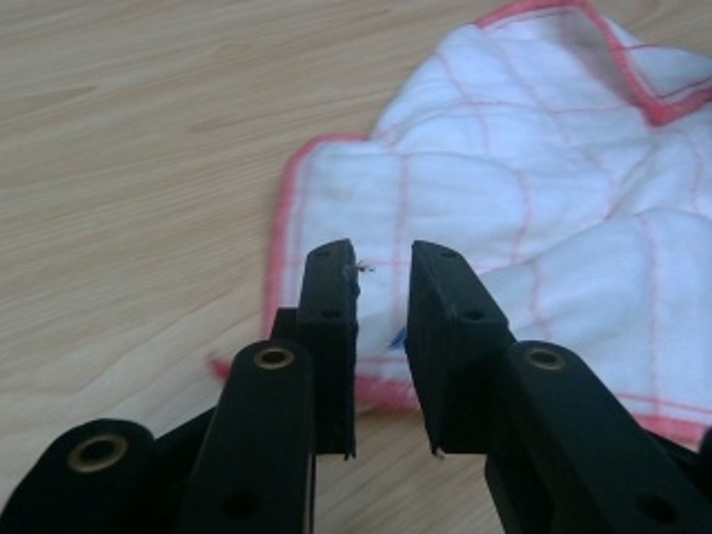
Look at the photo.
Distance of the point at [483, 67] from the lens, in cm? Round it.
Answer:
25 cm
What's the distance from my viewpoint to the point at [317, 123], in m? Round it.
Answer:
0.23 m
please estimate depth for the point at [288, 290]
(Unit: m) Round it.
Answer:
0.17 m
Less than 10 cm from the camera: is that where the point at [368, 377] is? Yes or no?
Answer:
no
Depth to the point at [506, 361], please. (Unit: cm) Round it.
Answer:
7 cm
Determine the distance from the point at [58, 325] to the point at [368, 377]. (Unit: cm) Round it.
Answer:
11 cm
